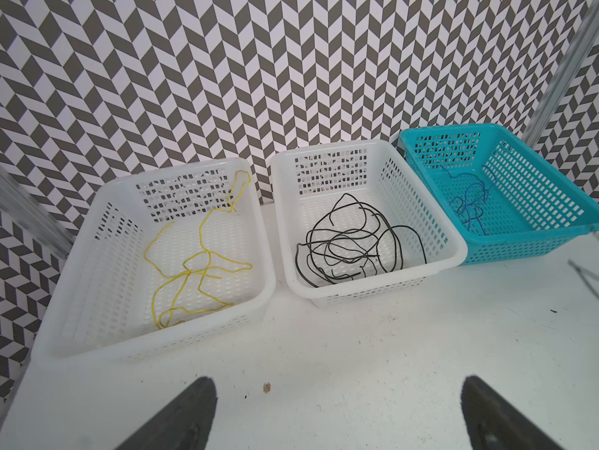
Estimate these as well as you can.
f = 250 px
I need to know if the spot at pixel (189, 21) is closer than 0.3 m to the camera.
No.
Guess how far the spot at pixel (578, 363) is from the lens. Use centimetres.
~30.8 cm.
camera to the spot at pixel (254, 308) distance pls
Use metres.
~0.315 m.
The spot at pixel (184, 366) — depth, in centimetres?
~37.8 cm.
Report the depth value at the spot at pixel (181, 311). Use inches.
~17.5 in.
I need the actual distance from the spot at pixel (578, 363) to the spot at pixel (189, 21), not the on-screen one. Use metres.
~0.773 m.
